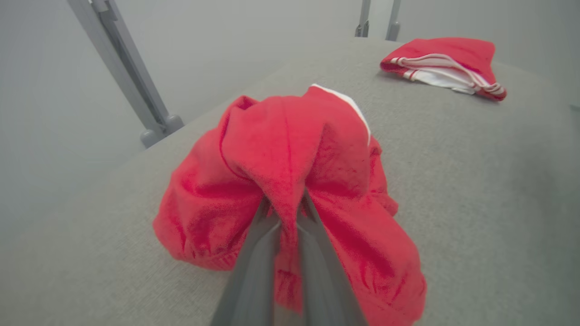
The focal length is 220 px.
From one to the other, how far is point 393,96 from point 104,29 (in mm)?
539

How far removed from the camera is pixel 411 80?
0.349 m

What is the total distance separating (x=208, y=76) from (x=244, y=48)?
145 millimetres

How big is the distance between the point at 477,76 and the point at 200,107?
2.070ft

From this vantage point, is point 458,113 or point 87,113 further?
point 87,113

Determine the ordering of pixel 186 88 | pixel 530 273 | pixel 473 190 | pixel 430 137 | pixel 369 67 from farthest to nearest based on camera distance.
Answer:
pixel 186 88, pixel 369 67, pixel 430 137, pixel 473 190, pixel 530 273

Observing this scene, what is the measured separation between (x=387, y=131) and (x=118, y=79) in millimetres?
537

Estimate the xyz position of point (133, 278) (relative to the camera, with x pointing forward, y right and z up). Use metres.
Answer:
(0.172, -0.121, -0.094)

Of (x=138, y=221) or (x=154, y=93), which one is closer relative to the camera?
(x=138, y=221)

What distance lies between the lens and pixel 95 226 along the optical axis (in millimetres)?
215

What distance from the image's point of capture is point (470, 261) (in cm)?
16.7

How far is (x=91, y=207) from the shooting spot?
238 mm

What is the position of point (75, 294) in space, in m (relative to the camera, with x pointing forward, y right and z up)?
(0.167, -0.167, -0.107)

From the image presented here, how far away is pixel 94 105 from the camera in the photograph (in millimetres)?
450

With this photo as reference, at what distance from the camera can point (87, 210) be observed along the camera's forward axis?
0.771ft

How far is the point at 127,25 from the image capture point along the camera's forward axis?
43.9 cm

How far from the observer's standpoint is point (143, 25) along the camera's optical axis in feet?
1.516
